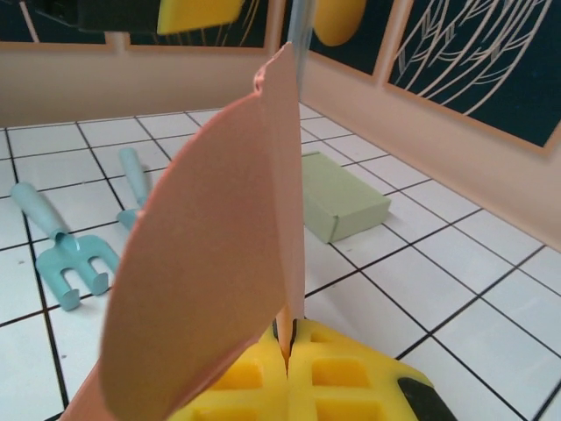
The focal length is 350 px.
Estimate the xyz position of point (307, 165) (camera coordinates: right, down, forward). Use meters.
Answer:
(0.039, -0.071, 0.508)

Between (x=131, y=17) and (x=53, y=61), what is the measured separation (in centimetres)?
57.9

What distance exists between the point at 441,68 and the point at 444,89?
0.035 metres

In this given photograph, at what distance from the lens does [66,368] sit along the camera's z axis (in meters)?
0.264

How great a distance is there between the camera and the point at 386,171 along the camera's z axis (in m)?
0.623

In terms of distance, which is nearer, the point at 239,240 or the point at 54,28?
the point at 239,240

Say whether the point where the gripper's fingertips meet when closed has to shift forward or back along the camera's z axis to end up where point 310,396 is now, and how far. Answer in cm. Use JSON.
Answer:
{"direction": "back", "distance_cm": 3.6}

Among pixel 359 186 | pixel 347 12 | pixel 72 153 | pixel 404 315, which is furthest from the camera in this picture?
pixel 347 12

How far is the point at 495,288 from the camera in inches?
16.17

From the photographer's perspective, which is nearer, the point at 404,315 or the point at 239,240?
the point at 239,240

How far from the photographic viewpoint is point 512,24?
1.662 feet

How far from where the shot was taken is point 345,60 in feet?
2.520

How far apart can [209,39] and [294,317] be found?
2.528ft

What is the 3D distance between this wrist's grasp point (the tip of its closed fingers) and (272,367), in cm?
2.7

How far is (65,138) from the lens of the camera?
0.550 m

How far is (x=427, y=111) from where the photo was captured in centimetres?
64.3

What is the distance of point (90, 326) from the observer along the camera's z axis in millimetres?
295

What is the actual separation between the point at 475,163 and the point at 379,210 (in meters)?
0.259

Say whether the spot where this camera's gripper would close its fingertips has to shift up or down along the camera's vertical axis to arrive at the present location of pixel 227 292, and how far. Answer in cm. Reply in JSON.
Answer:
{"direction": "up", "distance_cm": 2.0}

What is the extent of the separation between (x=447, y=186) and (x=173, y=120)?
52.5 cm

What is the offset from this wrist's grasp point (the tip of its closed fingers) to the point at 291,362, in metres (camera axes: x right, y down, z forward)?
(0.000, -0.005, -0.025)

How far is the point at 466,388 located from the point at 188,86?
725 mm

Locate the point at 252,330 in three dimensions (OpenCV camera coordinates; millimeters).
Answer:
(-6, 25, 74)

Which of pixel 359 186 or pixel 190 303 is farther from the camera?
pixel 359 186

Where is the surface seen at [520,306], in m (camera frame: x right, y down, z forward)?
(0.274, 0.106, 0.392)

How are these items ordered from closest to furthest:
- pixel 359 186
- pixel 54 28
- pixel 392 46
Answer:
pixel 359 186, pixel 54 28, pixel 392 46

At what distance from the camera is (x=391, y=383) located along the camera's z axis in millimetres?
60
